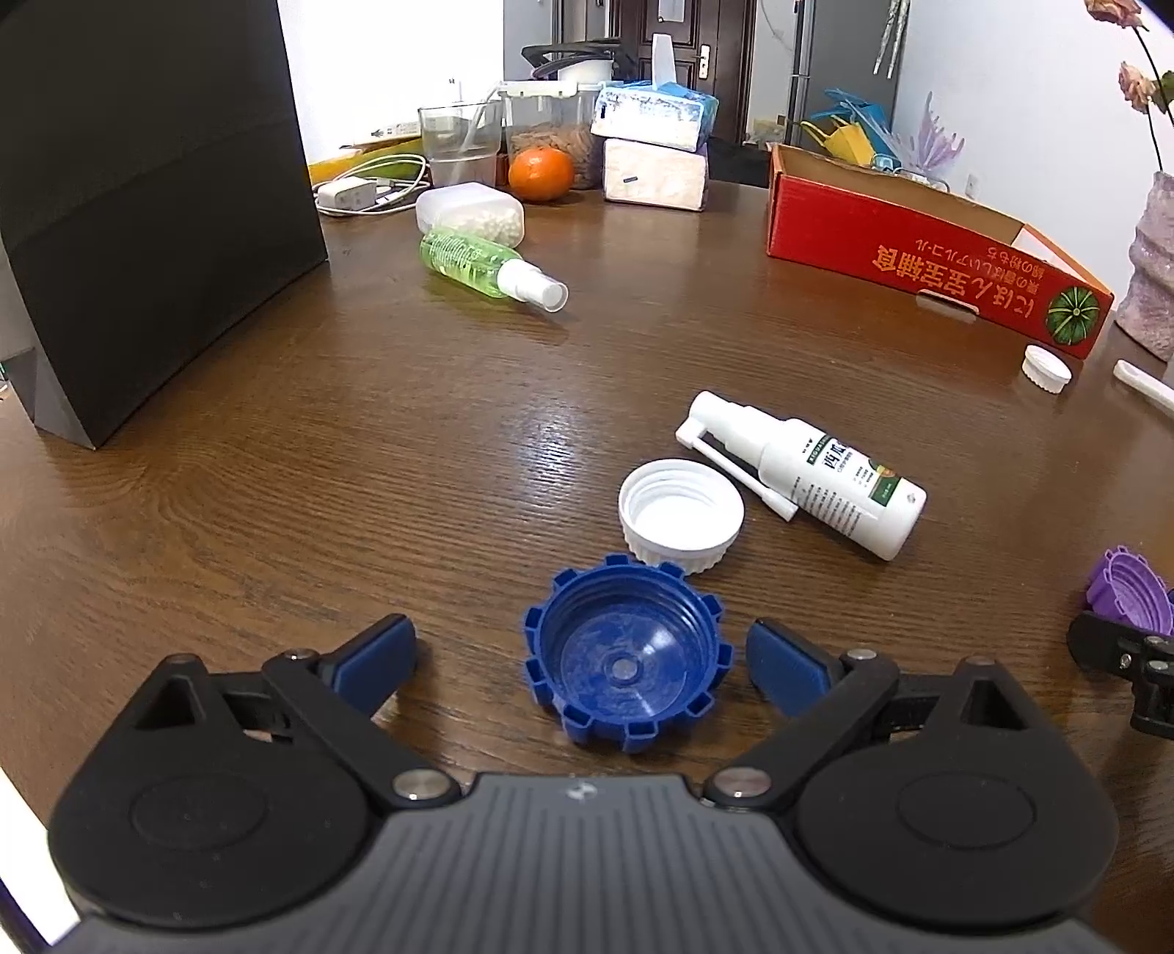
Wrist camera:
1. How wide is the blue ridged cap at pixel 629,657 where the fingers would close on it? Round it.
5 cm.
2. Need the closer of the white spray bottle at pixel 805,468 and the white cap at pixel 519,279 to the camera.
The white spray bottle.
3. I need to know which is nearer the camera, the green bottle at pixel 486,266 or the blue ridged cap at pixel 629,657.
The blue ridged cap.
